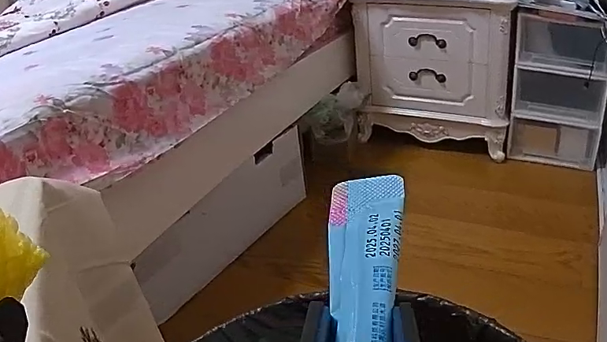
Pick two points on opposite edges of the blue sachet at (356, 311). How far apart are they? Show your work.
True span ≈ 1.6 cm
Edge pixels: (330, 310), (391, 314)
Apparent span = √((391 - 330)² + (314 - 310)²) = 61 px
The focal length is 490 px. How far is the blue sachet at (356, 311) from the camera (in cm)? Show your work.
Depth = focal length × true span / apparent span = 490 × 1.6 / 61 = 12.9 cm
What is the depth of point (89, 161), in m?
0.72
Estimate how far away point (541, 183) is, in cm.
149.5
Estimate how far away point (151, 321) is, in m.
0.49
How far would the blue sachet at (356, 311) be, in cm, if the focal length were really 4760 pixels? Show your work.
Depth = focal length × true span / apparent span = 4760 × 1.6 / 61 = 124.9 cm
